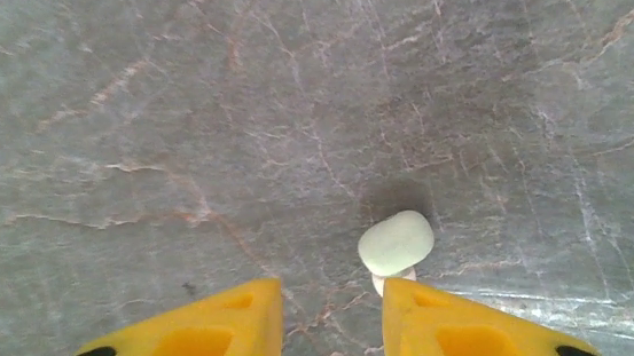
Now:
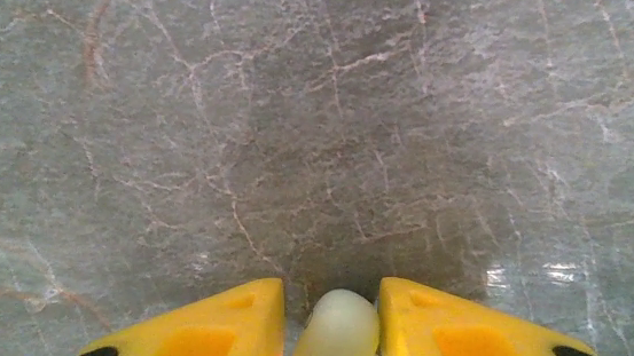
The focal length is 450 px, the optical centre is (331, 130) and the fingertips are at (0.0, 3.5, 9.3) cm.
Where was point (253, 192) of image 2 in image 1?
[332, 137]
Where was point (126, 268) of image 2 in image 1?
[250, 195]
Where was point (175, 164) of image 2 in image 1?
[282, 119]
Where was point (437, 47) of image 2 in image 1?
[450, 29]
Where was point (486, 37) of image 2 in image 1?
[483, 20]
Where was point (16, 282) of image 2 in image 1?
[182, 206]
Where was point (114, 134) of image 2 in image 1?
[244, 101]
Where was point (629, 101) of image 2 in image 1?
[594, 57]
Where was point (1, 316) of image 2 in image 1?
[172, 230]
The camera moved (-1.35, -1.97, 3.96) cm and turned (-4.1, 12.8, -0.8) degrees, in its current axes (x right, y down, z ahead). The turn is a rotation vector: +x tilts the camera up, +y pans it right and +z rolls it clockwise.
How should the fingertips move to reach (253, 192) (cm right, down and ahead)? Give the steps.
Match in image 1: (332, 137)
Lens distortion: small
Without the rotation = (332, 137) rotated by (4.1, -12.8, 0.8) degrees = (230, 104)
Shift in y = 104 - 192 = -88 px
Pixels from centre = 104 - 130 = -26 px
Depth = (focal length · move down - pixels from centre · move ahead) / shift = (450 · (-1.97) - (-26) · 3.96) / (-88) = (-886.5 - (-102.96)) / (-88) = -783.54 / (-88) = 8.9 cm
Right of the camera = (x - centre x) · depth / focal length = (253 - 331) · 8.9 / 450 = -1.5 cm
Down from the camera = (y - centre y) · depth / focal length = (192 - 130) · 8.9 / 450 = 1.2 cm
From the fingertips = (right, down, depth) - fingertips = (-1.5, 1.2, 8.9) - (0.0, 3.5, 9.3) = (-1.5, -2.3, -0.4) cm
Is that point where the fingertips would close? no
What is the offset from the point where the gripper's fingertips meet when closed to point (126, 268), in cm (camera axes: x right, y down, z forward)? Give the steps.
Match in image 1: (250, 195)
Lens distortion: small
Without the rotation = (250, 195) rotated by (4.1, -12.8, 0.8) degrees = (140, 164)
Shift in y = 164 - 268 = -104 px
Pixels from centre = 164 - 130 = 34 px
Depth = (focal length · move down - pixels from centre · move ahead) / shift = (450 · (-1.97) - 34 · 3.96) / (-104) = (-886.5 - 134.64) / (-104) = -1021.14 / (-104) = 9.8 cm
Right of the camera = (x - centre x) · depth / focal length = (126 - 331) · 9.8 / 450 = -4.5 cm
Down from the camera = (y - centre y) · depth / focal length = (268 - 130) · 9.8 / 450 = 3.0 cm
From the fingertips = (right, down, depth) - fingertips = (-4.5, 3.0, 9.8) - (0.0, 3.5, 9.3) = (-4.5, -0.5, 0.5) cm
Is that point where the fingertips would close? maybe
